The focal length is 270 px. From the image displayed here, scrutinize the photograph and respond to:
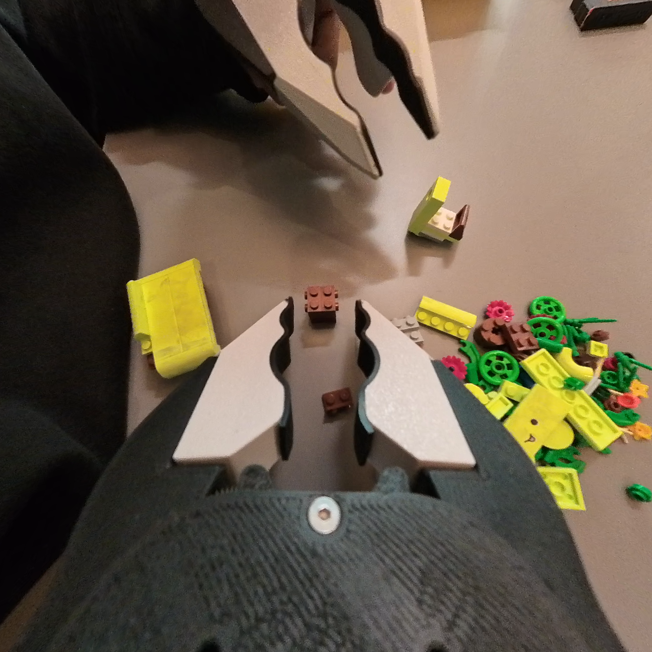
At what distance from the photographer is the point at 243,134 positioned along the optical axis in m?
0.231

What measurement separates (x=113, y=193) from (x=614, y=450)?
0.334 m

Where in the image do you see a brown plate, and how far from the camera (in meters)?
(337, 399), 0.151 meters

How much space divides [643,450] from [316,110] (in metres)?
0.231

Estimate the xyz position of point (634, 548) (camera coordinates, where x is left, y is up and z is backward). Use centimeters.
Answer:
(-14.0, -10.1, -12.4)

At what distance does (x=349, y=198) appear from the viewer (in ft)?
0.662

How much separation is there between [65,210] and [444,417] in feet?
0.734

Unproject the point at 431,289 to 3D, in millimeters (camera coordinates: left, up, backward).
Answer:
(-67, 23, -174)

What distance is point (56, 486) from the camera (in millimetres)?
121

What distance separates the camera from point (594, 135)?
0.206 metres

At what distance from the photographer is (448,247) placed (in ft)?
0.600

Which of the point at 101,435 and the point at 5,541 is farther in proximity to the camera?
the point at 101,435

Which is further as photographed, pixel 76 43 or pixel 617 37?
pixel 617 37

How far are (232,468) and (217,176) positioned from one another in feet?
0.742

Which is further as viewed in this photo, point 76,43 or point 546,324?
point 76,43

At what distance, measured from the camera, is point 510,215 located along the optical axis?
0.188 m

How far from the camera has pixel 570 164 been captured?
7.80 inches

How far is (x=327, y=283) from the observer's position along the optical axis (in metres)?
0.180
